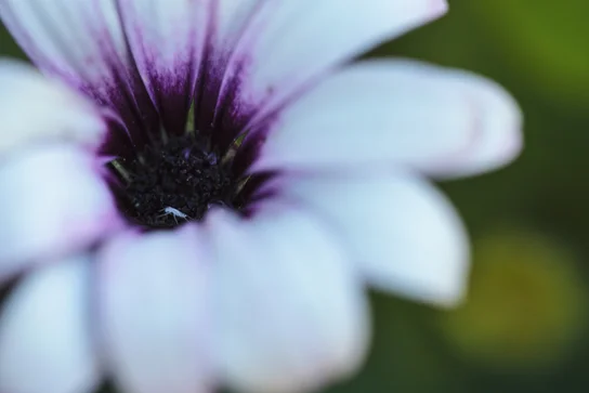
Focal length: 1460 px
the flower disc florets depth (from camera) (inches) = 5.3
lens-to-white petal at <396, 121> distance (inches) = 4.6
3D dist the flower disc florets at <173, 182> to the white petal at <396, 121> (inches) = 1.0
